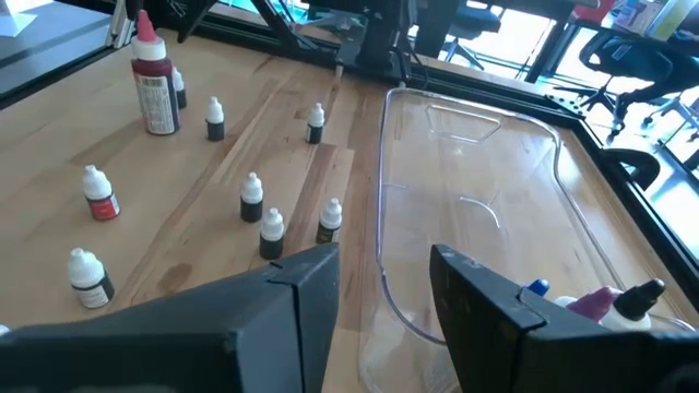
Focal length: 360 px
Measured sideways from the fingers, the position of the larger red bottle @ (x=151, y=64) is 202 mm left.
To line up on the larger red bottle @ (x=151, y=64), the camera view shows the gripper should go up.
